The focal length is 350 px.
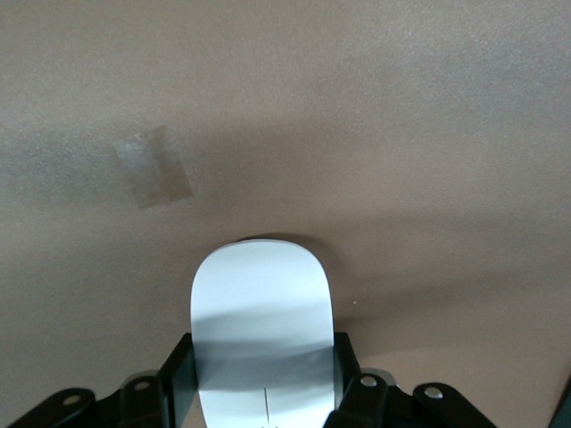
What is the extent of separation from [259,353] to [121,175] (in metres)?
0.09

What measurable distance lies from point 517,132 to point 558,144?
0.02 metres

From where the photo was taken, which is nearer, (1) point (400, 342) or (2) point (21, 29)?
(2) point (21, 29)

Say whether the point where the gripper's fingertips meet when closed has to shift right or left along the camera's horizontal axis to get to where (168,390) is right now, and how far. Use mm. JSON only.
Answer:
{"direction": "left", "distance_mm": 31}

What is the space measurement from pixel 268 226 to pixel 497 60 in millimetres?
108

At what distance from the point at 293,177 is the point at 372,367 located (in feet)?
0.32

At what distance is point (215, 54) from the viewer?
0.13 m

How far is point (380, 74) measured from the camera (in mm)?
129

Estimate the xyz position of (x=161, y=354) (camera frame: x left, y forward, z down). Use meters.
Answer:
(0.060, 0.162, 0.065)

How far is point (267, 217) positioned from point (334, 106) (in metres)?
0.05

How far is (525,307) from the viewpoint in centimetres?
15.7

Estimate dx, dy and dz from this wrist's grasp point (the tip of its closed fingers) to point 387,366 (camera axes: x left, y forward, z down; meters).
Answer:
(-0.058, 0.001, 0.009)

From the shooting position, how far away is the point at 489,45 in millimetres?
127

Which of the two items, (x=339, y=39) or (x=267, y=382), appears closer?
(x=339, y=39)

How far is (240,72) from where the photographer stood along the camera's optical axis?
129 mm

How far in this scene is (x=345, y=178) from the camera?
0.460ft

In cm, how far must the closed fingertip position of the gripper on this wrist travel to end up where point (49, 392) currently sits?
10.9

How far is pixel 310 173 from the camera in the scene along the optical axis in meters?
0.14

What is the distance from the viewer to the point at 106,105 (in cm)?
13.2

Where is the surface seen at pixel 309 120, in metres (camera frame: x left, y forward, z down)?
(-0.008, 0.134, -0.038)

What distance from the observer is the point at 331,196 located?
0.14 m

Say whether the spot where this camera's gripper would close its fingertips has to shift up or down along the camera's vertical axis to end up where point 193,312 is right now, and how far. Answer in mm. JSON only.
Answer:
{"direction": "up", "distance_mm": 23}

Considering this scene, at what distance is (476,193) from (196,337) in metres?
0.13

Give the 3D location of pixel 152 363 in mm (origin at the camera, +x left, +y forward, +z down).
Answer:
(65, 164, 69)

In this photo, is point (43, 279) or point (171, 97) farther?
point (43, 279)
